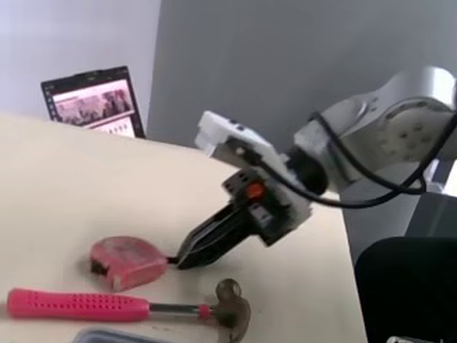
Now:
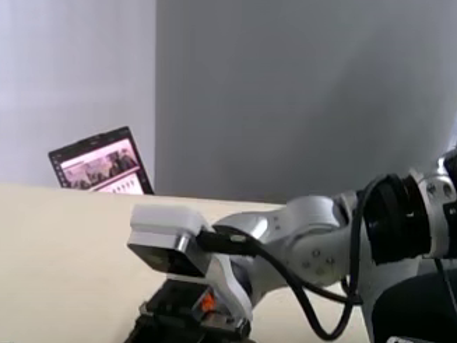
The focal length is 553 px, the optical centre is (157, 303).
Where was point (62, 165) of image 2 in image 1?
[54, 98]
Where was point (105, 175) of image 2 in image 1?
[98, 115]
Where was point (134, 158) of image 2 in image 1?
[130, 101]
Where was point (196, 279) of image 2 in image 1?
moved
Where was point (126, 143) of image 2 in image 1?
[123, 84]
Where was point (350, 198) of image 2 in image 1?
moved
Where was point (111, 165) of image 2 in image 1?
[105, 105]
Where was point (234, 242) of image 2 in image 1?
moved
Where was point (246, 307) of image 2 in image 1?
moved
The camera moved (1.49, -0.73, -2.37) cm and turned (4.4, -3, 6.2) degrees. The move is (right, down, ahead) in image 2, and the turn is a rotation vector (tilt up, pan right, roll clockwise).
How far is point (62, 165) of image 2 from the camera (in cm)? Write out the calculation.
Same point in image 1: (54, 98)
Lens distortion: small
Corrected for the turn = (54, 98) rotated by (-4.4, 3, -6.2) degrees = (67, 157)
Shift in y = 157 - 165 = -8 px, too small to triangulate
Depth: about 98.9 cm
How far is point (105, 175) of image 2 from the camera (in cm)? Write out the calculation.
Same point in image 1: (98, 115)
Lens distortion: small
Corrected for the turn = (98, 115) rotated by (-4.4, 3, -6.2) degrees = (111, 168)
Shift in y = 168 - 175 = -7 px, too small to triangulate
Depth: about 105.2 cm
